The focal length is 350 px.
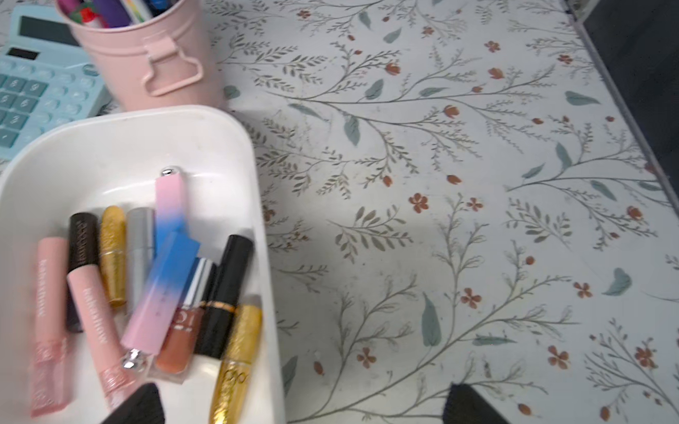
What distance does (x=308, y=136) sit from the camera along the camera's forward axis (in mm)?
322

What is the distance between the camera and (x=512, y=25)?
1.381 feet

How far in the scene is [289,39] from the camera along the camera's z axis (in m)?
0.381

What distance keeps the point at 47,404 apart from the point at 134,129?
0.175 metres

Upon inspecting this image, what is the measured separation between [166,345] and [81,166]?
14.6 centimetres

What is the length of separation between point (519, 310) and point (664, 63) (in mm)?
304

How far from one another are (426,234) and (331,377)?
127 millimetres

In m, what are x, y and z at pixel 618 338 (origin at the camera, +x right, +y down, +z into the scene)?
(0.196, 0.083, 0.265)

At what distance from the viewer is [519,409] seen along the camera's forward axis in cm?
23.7

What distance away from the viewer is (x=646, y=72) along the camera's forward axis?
1.293 ft

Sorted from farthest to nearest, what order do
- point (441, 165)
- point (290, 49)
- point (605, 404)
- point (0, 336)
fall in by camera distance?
point (290, 49)
point (441, 165)
point (605, 404)
point (0, 336)

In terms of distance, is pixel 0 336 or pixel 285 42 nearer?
pixel 0 336

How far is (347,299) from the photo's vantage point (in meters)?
0.258

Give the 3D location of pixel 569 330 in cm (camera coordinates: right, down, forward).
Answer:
(16.3, 7.9, 26.4)

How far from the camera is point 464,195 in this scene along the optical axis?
308mm

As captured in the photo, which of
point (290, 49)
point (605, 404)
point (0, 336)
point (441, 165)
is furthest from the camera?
point (290, 49)

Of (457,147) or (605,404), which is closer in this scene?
(605,404)

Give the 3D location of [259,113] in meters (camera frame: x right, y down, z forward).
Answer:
(-0.080, -0.090, 0.331)

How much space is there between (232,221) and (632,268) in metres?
0.316

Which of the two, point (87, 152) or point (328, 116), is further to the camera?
point (328, 116)

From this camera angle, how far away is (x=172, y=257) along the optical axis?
21.8cm

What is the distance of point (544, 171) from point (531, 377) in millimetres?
168

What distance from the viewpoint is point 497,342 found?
0.837 ft
